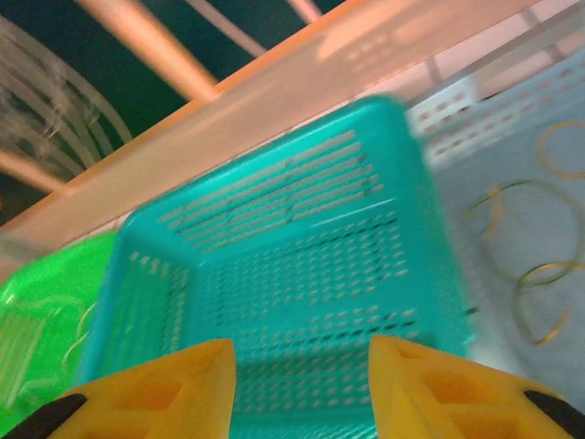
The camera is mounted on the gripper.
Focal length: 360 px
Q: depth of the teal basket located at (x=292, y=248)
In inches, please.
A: 15.9 inches.
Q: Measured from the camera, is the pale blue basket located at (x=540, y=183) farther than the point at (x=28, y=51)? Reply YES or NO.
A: NO.
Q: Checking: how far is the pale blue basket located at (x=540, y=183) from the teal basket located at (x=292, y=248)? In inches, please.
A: 9.4 inches.
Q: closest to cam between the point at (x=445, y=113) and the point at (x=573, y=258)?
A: The point at (x=573, y=258).
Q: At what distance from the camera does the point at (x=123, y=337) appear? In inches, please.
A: 15.0 inches.
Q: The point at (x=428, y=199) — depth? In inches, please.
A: 8.7 inches.
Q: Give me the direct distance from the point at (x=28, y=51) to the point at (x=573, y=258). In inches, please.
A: 22.3 inches.
